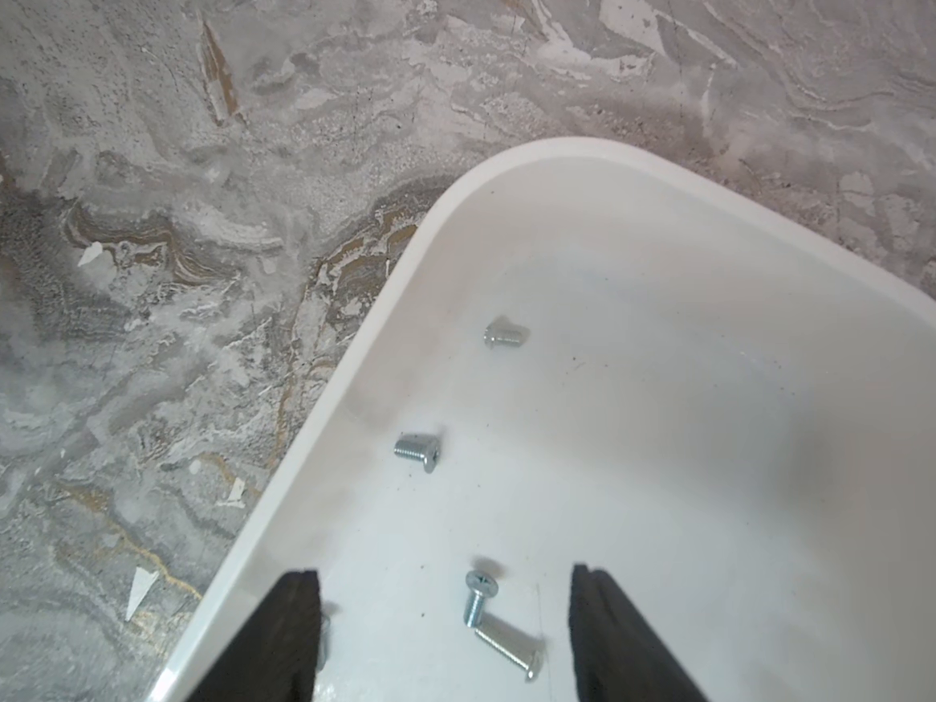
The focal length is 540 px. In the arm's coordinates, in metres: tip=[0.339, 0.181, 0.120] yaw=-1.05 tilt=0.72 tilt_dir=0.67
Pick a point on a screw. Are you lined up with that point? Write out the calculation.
Screw: pixel (482, 587)
Spot straight below the gripper: (487, 513)
Gap right in the image ≈ -0.001 m
Gap up in the image ≈ -0.022 m
Image right, in the arm's axes = (cos(yaw), sin(yaw)) = (cos(-1.05), sin(-1.05)) = (0.498, -0.867)
Image up, in the arm's axes = (-sin(yaw), cos(yaw)) = (0.867, 0.498)
Move = gap right × image right + gap up × image up = -0.001 × (0.498, -0.867) + (-0.022) × (0.867, 0.498) = (-0.020, -0.010) m
Goal = tip + move = (0.339, 0.181) + (-0.020, -0.010) = (0.319, 0.171) m
Length of the move = √((-0.020)² + (-0.010)²) = 0.022 m
Lined up (within 0.02 m)? 0.022 ≥ 0.02, so no
